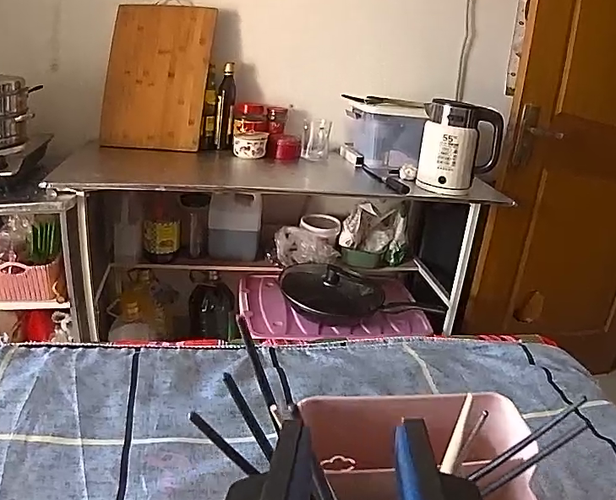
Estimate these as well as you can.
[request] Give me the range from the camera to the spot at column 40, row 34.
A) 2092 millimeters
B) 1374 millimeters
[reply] B
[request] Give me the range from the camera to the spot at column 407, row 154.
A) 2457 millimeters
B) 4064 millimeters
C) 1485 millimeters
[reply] C
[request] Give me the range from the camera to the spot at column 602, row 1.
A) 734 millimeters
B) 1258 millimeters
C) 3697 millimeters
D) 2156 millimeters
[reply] B
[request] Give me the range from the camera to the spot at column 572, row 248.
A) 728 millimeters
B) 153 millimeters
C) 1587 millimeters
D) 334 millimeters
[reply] C
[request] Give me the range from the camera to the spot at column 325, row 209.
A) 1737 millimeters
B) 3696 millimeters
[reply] A
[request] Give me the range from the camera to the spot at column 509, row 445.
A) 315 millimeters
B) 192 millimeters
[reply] A
